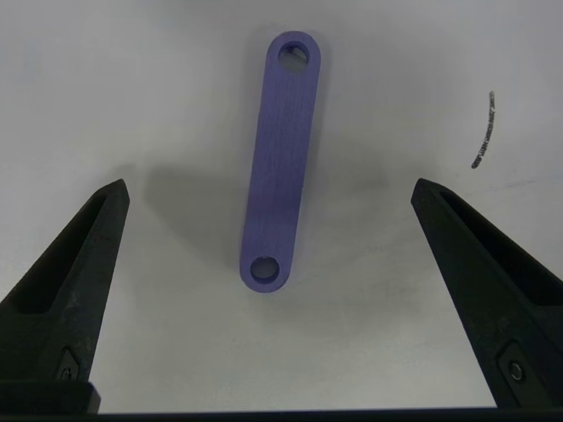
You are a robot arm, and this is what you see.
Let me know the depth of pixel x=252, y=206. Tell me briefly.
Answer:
Around 129 millimetres.
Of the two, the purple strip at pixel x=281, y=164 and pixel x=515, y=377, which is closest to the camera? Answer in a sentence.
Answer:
Pixel x=515, y=377 is nearer the lens.
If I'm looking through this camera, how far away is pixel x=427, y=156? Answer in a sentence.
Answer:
Pixel x=427, y=156 sits about 141 millimetres away.
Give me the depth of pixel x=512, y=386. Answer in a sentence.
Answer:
The depth is 83 millimetres.
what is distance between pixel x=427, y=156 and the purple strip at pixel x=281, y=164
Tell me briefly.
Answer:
Approximately 54 millimetres.
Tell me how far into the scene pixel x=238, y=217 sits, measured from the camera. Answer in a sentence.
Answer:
The camera is 138 millimetres from pixel x=238, y=217.
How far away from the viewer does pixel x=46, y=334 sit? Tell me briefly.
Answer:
About 66 millimetres.
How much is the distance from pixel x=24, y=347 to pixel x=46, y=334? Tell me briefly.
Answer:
~4 millimetres
